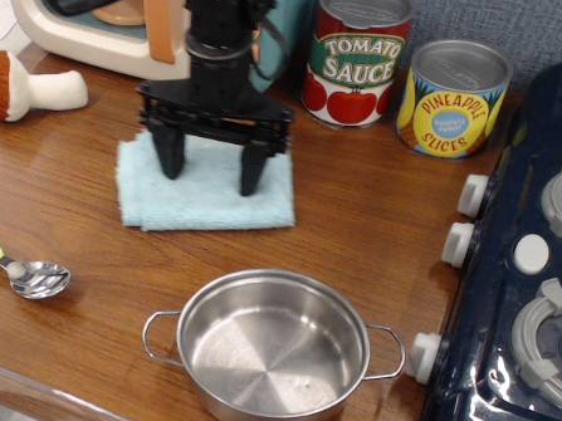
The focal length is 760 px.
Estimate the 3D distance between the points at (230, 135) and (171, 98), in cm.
4.5
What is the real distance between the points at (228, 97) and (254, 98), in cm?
2.7
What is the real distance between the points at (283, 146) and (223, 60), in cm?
7.5
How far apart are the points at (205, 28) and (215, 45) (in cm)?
1.2
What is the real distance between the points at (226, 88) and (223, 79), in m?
0.006
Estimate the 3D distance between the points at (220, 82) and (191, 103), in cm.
2.7
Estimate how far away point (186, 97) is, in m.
0.491
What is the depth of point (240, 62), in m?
0.469
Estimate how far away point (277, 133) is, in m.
0.490
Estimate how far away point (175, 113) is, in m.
0.509
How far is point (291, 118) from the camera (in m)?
0.477
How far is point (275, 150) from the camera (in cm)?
49.6
